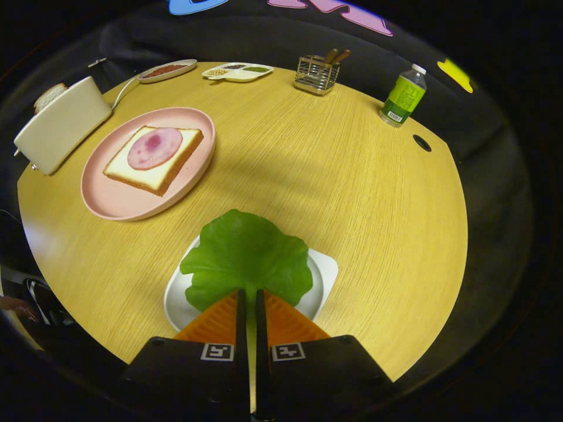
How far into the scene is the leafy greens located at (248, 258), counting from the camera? ~153 mm.
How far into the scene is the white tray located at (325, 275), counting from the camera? ~172 mm.
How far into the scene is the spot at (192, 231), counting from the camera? ~183 mm.
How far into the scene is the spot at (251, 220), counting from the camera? ~170 mm.
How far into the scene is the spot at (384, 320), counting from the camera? ~161 mm.
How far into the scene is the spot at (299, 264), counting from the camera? ~157 mm.
